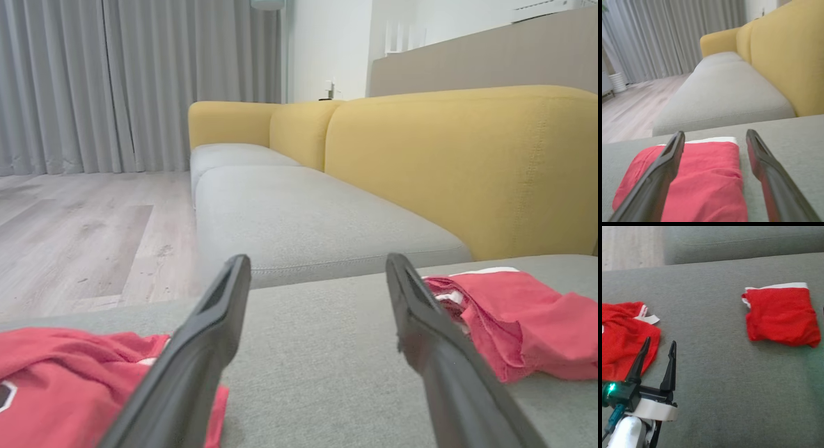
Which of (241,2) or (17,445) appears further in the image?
(241,2)

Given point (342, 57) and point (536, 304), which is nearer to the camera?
point (536, 304)

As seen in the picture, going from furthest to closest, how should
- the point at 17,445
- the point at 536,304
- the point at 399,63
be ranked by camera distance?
the point at 399,63 > the point at 536,304 > the point at 17,445

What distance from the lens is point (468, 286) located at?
0.31m

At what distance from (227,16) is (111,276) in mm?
2886

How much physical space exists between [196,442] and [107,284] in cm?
132.4

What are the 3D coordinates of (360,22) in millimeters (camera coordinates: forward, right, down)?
(1895, 343, -1111)

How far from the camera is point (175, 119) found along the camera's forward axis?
3.34 m

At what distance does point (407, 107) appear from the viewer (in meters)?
1.05

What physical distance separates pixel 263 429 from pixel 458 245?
0.65m

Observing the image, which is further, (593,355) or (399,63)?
(399,63)

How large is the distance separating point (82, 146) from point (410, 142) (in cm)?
315.0

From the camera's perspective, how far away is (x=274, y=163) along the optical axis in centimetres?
169.3

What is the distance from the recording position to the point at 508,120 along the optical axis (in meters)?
0.71

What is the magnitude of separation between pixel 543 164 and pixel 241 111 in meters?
2.34

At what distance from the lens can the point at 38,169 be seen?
122.23 inches

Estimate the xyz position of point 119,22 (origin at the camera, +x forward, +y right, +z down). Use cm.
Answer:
(298.5, -152.0, -171.0)

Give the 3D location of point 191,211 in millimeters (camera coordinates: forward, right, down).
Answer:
(2095, -647, -71)

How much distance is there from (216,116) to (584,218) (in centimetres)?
245.1

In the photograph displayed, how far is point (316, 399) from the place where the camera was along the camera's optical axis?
250 mm

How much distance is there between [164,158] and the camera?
3.40m

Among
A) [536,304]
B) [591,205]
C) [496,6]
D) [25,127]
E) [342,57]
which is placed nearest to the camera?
[536,304]

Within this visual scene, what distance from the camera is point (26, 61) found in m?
2.87
